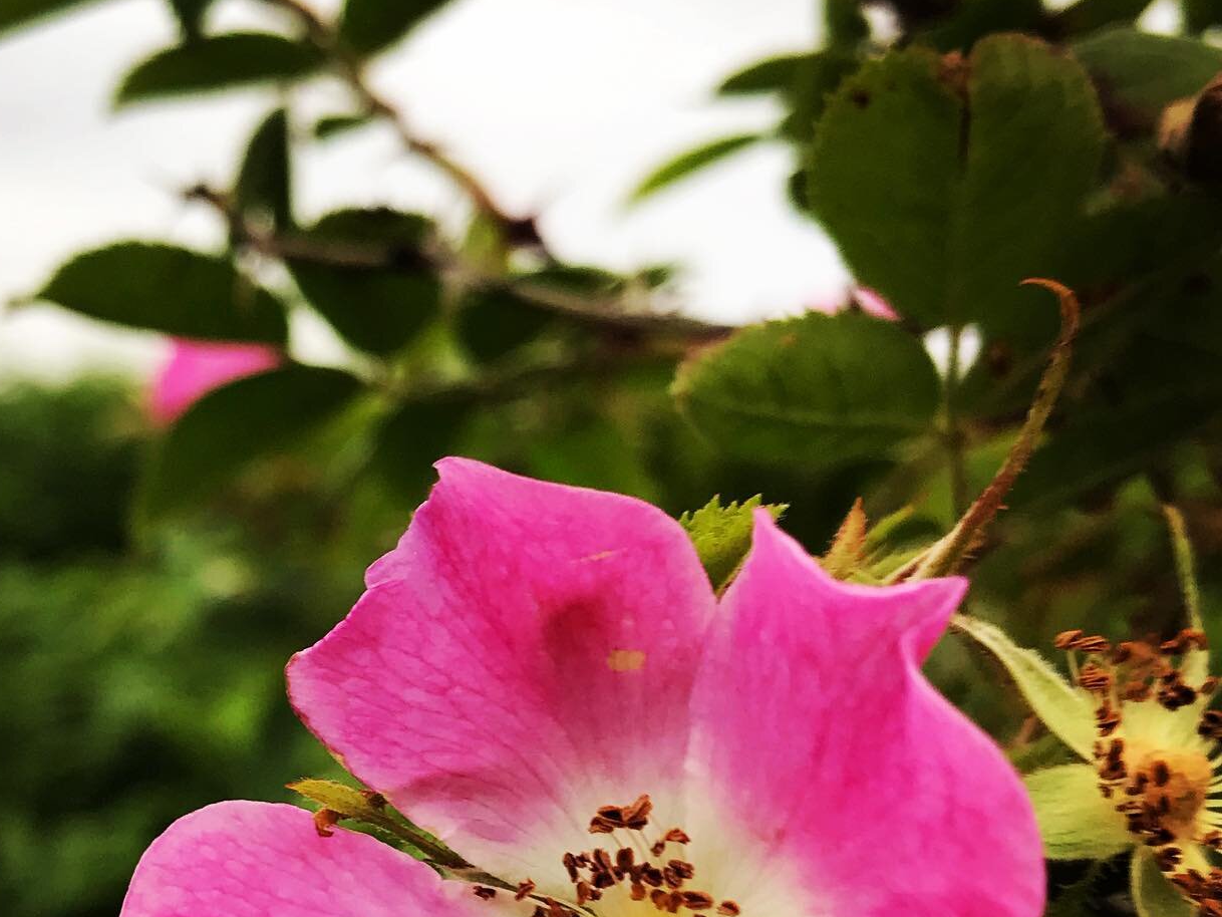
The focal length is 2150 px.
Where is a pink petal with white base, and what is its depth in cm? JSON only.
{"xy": [863, 774], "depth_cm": 10.5}
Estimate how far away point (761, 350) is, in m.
0.14
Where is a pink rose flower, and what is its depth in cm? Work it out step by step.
Position in the image: (203, 373)
Endpoints: (148, 397), (276, 348)
Size in pixels = √((276 - 148)² + (397 - 348)²) = 137 px
Actual size ≈ 1.9 cm
Distance from the camera = focal length × actual size / size in pixels = 2150 × 1.9 / 137 = 29.8 cm
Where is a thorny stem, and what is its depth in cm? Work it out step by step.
Position in the image: (461, 275)
Endpoints: (184, 193), (725, 335)
Size in pixels = √((725 - 184)² + (335 - 193)²) = 559 px
Actual size ≈ 4.6 cm
Distance from the camera = focal length × actual size / size in pixels = 2150 × 4.6 / 559 = 17.7 cm
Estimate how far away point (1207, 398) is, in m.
0.13
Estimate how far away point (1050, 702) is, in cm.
10.9
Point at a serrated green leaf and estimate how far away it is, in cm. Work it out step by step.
Position in the image: (956, 174)
Endpoints: (847, 261), (1084, 75)
Size in pixels = √((1084 - 847)² + (261 - 75)²) = 301 px
Actual size ≈ 1.8 cm
Distance from the camera = focal length × actual size / size in pixels = 2150 × 1.8 / 301 = 12.9 cm
